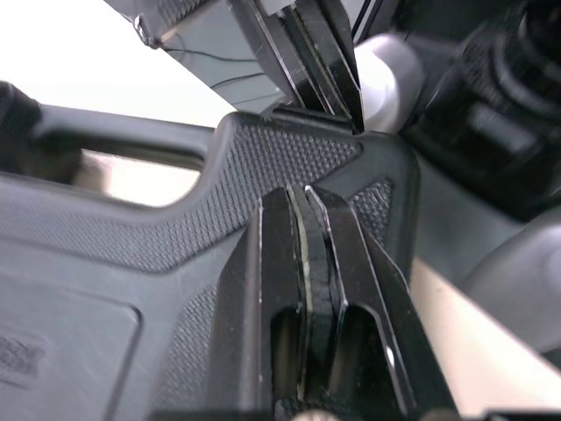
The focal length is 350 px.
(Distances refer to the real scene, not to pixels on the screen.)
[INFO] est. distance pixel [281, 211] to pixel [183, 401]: 2.2 in
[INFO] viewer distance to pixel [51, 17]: 11.9 in
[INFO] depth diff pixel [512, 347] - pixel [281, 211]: 2.3 in
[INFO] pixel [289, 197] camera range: 3.2 in
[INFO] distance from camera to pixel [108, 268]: 4.0 in
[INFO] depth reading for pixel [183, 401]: 3.5 in
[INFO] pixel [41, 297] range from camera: 4.1 in
